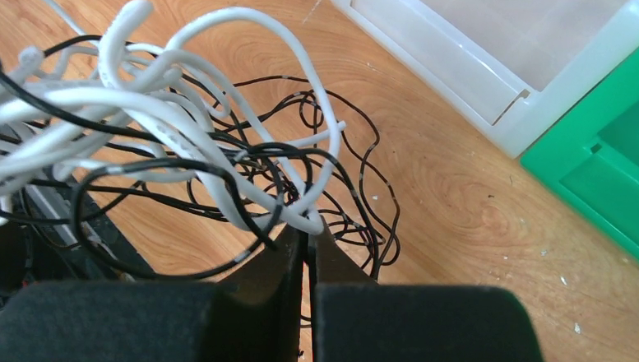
closest to lens, the point at (145, 106) or the point at (460, 95): the point at (145, 106)
straight-line distance the point at (185, 274) to the point at (614, 46): 25cm
camera depth of the point at (219, 57): 25cm
direct distance the point at (219, 57)–the point at (145, 106): 17cm
nearest to cam (the point at (614, 46)|the point at (292, 76)): the point at (614, 46)
more distant of the point at (185, 274) / the point at (622, 133): the point at (185, 274)
